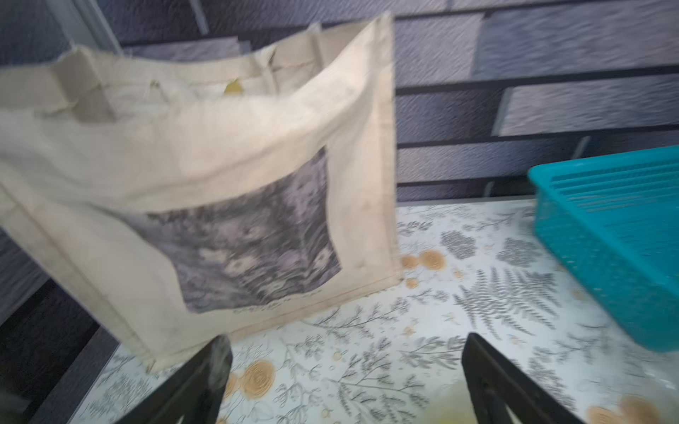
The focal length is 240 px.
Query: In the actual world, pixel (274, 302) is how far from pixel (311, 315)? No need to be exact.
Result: Approximately 8 cm
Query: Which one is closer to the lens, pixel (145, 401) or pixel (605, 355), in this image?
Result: Pixel (145, 401)
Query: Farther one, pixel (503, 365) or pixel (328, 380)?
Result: Pixel (328, 380)
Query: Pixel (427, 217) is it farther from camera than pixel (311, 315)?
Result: Yes
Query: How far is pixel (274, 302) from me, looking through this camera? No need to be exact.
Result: Approximately 27 cm
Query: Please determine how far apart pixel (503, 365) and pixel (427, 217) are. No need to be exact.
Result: Approximately 41 cm
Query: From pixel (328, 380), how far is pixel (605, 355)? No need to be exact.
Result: Approximately 33 cm
